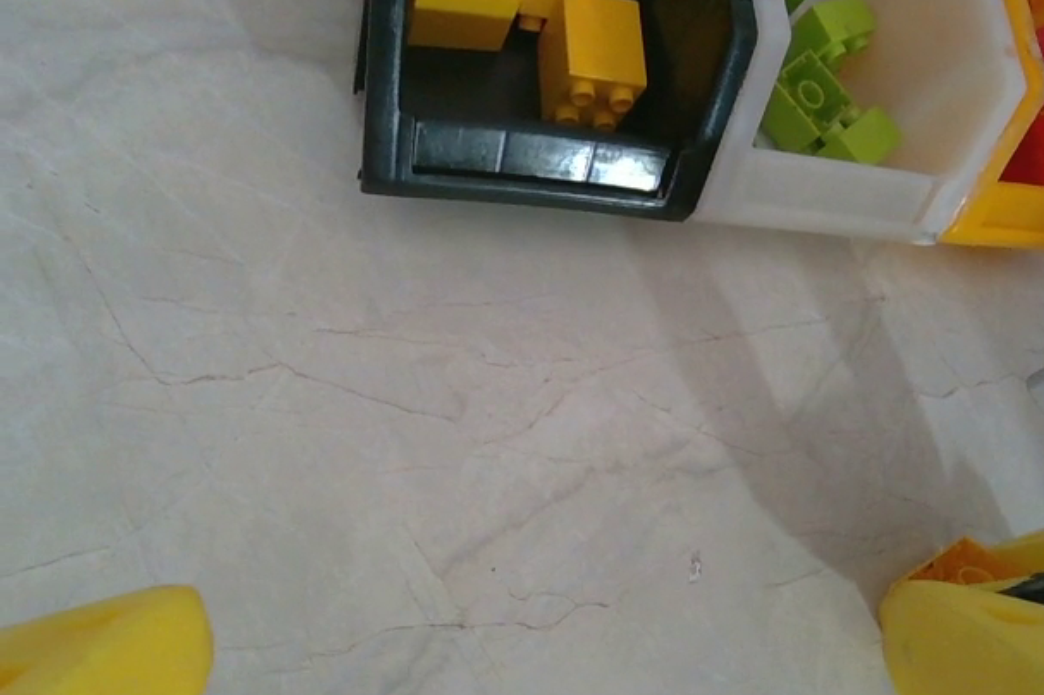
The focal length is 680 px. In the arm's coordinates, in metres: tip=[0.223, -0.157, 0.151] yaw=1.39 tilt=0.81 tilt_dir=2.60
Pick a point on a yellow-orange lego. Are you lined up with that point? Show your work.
Yellow-orange lego: pixel (590, 43)
Going straight down, the gripper lands at: (394, 592)
Gap right in the picture ≈ 0.054 m
Gap up in the picture ≈ 0.192 m
Picture right, in the arm's axes = (cos(yaw), sin(yaw)) = (cos(1.39), sin(1.39)) = (0.180, 0.984)
Picture up, in the arm's axes = (-sin(yaw), cos(yaw)) = (-0.984, 0.180)
Move = gap right × picture right + gap up × picture up = 0.054 × (0.180, 0.984) + 0.192 × (-0.984, 0.180) = (-0.179, 0.088) m
New position = tip + move = (0.223, -0.157) + (-0.179, 0.088) = (0.044, -0.069) m
Distance to move = √((-0.179)² + 0.088²) = 0.199 m
Lined up (within 0.02 m)? 0.199 ≥ 0.02, so no
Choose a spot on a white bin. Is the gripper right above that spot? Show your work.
White bin: pixel (941, 69)
Going straight down, the gripper lands at: (394, 592)
Gap right in the picture ≈ 0.203 m
Gap up in the picture ≈ 0.204 m
Picture right, in the arm's axes = (cos(yaw), sin(yaw)) = (cos(1.39), sin(1.39)) = (0.180, 0.984)
Picture up, in the arm's axes = (-sin(yaw), cos(yaw)) = (-0.984, 0.180)
Move = gap right × picture right + gap up × picture up = 0.203 × (0.180, 0.984) + 0.204 × (-0.984, 0.180) = (-0.164, 0.236) m
New position = tip + move = (0.223, -0.157) + (-0.164, 0.236) = (0.059, 0.079) m
Distance to move = √((-0.164)² + 0.236²) = 0.287 m
Lined up (within 0.02 m)? 0.287 ≥ 0.02, so no
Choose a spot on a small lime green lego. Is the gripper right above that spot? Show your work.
Small lime green lego: pixel (835, 28)
Going straight down, the gripper lands at: (394, 592)
Gap right in the picture ≈ 0.170 m
Gap up in the picture ≈ 0.232 m
Picture right, in the arm's axes = (cos(yaw), sin(yaw)) = (cos(1.39), sin(1.39)) = (0.180, 0.984)
Picture up, in the arm's axes = (-sin(yaw), cos(yaw)) = (-0.984, 0.180)
Move = gap right × picture right + gap up × picture up = 0.170 × (0.180, 0.984) + 0.232 × (-0.984, 0.180) = (-0.198, 0.209) m
New position = tip + move = (0.223, -0.157) + (-0.198, 0.209) = (0.025, 0.052) m
Distance to move = √((-0.198)² + 0.209²) = 0.288 m
Lined up (within 0.02 m)? 0.288 ≥ 0.02, so no
